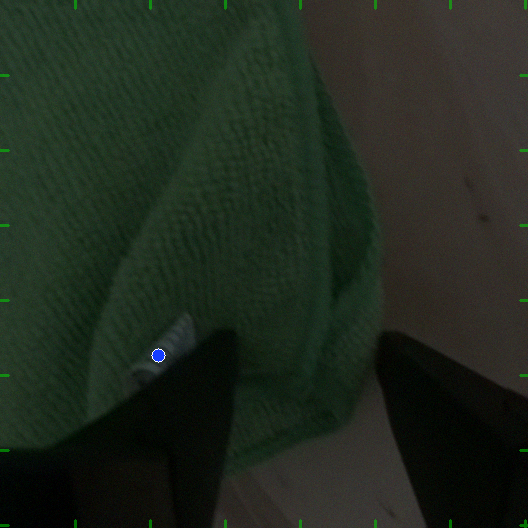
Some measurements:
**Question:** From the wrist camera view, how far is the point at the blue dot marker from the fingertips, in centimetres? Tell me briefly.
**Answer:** 3.6 centimetres away.

